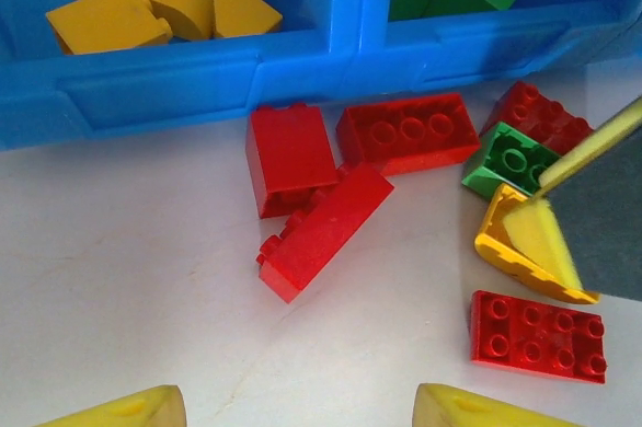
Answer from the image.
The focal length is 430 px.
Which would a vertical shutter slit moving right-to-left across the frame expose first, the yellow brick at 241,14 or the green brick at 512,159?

the green brick

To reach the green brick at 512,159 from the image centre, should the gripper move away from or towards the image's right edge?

towards

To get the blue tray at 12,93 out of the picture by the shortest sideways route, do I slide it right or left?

left

